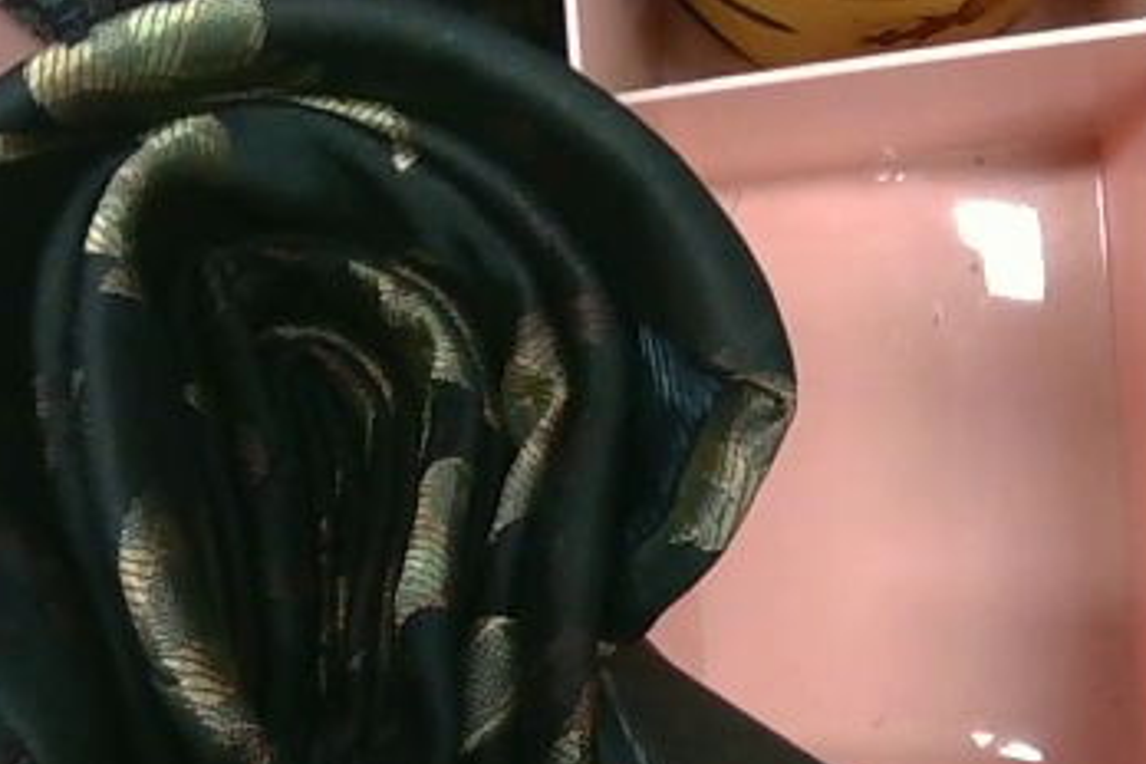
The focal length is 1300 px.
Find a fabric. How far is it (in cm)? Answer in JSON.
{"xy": [307, 377], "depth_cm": 11.6}
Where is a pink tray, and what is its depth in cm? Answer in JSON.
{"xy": [1104, 531], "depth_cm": 17.7}
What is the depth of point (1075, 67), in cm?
12.8
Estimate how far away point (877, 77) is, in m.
0.128
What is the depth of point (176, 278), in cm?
10.8
